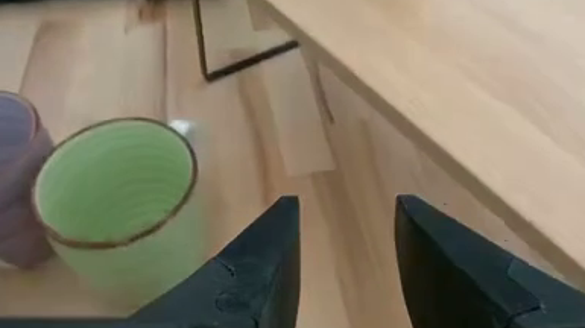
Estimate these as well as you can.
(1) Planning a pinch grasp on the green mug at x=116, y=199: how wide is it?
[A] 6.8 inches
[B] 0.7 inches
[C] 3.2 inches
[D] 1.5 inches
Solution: C
